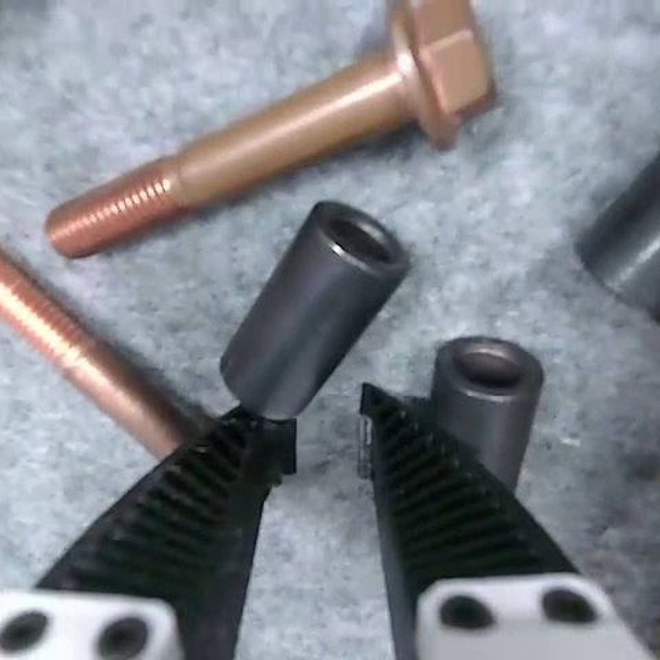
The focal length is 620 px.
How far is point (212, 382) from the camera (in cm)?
12.6
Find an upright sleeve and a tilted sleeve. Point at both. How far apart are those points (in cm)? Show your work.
Upright sleeve: at (484, 391), depth: about 9.8 cm
Tilted sleeve: at (315, 310), depth: about 9.3 cm
Gap across the image: about 2.9 cm
Depth gap = 9.8 - 9.3 = 0.5 cm
Straight-line distance = sqrt(gap across the image^2 + depth gap^2) = sqrt(2.9^2 + 0.5^2) = 2.9 cm
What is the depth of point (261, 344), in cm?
9.9
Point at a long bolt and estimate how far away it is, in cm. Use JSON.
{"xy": [272, 146], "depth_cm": 8.7}
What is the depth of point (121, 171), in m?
0.105
